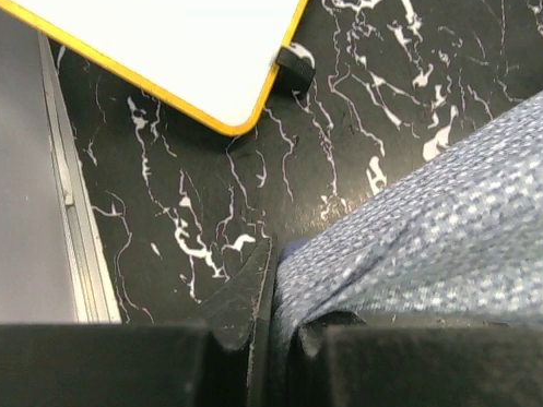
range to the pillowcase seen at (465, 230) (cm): 8.1
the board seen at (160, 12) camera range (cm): 25.2
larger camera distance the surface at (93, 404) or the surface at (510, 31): surface at (510, 31)
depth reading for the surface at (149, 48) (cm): 25.0
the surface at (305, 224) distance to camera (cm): 30.7
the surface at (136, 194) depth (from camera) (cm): 31.2
